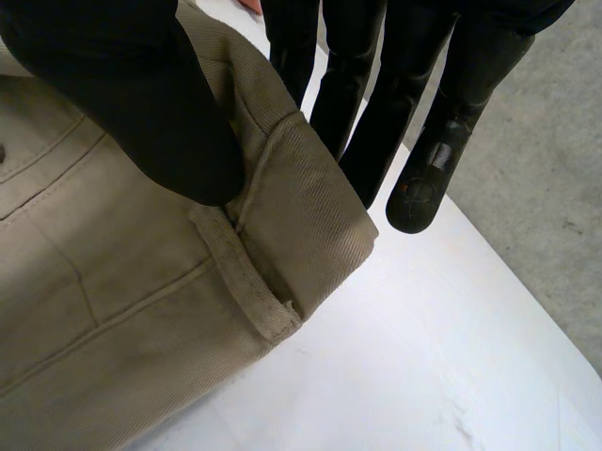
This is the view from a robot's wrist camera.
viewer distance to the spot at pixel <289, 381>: 22.0 cm
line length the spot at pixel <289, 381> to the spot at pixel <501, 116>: 52.0 cm
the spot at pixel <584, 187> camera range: 52.0 cm
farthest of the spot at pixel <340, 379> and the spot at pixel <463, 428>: The spot at pixel <463, 428>
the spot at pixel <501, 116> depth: 55.0 cm
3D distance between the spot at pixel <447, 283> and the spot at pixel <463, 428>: 16.6 cm
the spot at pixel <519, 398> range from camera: 37.1 cm
